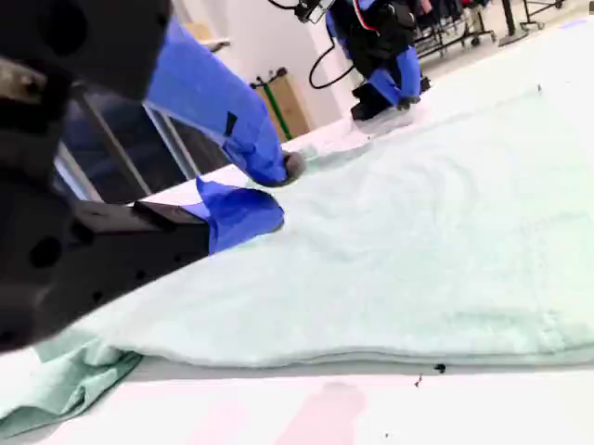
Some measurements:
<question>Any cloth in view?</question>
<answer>Yep</answer>
